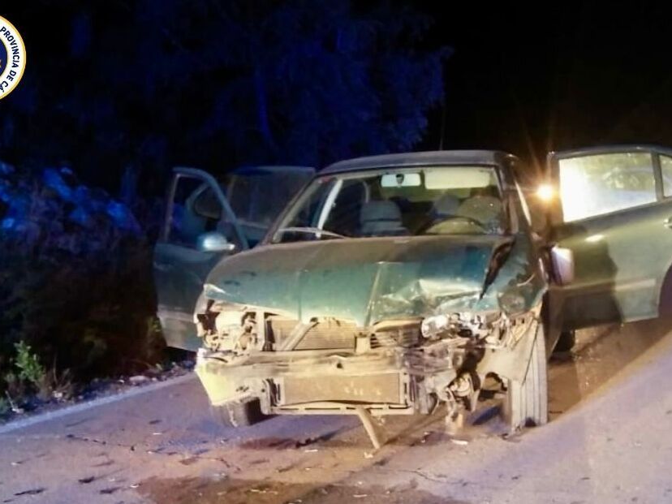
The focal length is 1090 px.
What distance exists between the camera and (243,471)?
6017 millimetres

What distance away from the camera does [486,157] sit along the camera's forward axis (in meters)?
7.51

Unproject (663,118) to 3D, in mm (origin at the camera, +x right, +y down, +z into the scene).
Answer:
(11226, -4591, 37389)

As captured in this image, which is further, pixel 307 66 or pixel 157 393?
pixel 307 66

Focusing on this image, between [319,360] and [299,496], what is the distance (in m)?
0.80

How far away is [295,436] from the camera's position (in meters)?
6.71

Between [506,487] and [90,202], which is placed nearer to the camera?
[506,487]

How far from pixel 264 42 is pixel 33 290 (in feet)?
27.5

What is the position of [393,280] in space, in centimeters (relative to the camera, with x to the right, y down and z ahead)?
(31, 15, 596)

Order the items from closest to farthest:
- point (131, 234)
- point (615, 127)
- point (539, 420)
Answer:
point (539, 420) → point (131, 234) → point (615, 127)

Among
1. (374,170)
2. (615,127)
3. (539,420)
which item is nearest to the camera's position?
(539,420)

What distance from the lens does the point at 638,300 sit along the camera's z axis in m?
7.90

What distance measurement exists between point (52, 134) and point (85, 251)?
17.5ft

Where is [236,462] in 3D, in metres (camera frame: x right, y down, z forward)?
(-0.56, 1.19, 6.21)

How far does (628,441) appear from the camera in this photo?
6109 millimetres

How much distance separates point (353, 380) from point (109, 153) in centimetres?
1195

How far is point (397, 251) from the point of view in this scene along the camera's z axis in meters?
6.39

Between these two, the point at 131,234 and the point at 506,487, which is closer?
the point at 506,487

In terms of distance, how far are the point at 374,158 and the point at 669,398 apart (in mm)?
2622

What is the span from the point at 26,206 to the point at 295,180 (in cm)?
605

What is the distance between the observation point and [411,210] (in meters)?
7.98

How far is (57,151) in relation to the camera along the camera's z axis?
16.5m

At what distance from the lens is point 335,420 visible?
7.01 meters
